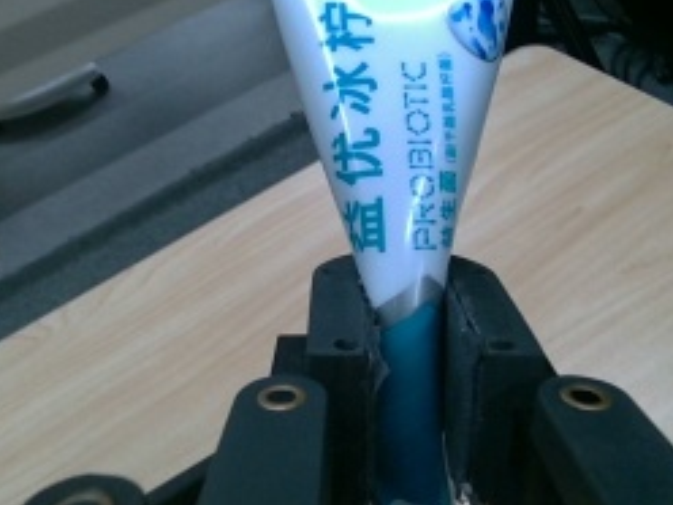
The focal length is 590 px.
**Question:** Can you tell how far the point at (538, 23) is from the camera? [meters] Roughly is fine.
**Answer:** 1.35 m.

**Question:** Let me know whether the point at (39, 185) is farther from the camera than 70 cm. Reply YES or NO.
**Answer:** YES.

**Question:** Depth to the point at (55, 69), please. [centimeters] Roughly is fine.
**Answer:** 127 cm.

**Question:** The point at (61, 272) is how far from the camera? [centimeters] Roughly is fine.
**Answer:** 137 cm.

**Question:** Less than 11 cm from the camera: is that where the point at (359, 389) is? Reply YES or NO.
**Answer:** YES.

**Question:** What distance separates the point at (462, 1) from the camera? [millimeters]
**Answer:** 85 mm.

